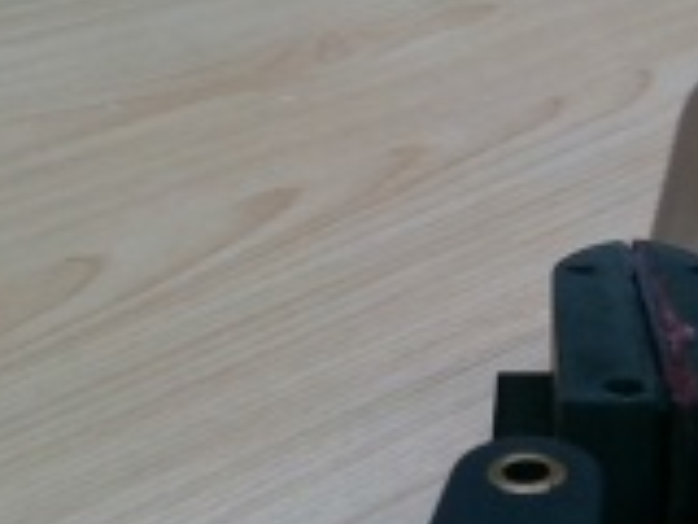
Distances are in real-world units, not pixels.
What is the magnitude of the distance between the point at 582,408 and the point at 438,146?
0.191 metres

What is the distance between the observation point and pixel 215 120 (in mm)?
279

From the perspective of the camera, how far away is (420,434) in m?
0.195

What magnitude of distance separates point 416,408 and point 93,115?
0.139 metres

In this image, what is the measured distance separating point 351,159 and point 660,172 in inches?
3.32

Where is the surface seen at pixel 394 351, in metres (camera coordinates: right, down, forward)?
(0.011, 0.020, 0.212)

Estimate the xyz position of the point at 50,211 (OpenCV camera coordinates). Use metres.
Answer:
(-0.073, -0.012, 0.256)

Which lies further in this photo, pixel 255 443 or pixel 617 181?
pixel 617 181

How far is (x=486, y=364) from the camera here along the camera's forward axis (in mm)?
207

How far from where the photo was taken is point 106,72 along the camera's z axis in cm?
30.1

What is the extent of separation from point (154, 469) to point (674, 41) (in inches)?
8.14

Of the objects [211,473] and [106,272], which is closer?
[211,473]

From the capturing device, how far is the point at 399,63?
29.5 cm

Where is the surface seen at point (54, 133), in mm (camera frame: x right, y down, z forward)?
(-78, -35, 280)

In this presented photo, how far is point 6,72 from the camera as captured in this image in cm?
30.3

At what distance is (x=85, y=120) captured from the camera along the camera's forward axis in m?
0.283

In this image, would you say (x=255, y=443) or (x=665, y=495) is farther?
(x=255, y=443)

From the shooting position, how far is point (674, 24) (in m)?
0.303

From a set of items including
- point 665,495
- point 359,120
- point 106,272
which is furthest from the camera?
point 359,120

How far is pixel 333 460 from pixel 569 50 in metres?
0.164

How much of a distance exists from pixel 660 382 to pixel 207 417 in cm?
13.8

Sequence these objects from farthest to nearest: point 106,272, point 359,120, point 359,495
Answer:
1. point 359,120
2. point 106,272
3. point 359,495

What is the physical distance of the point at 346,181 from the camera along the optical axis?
0.839 ft
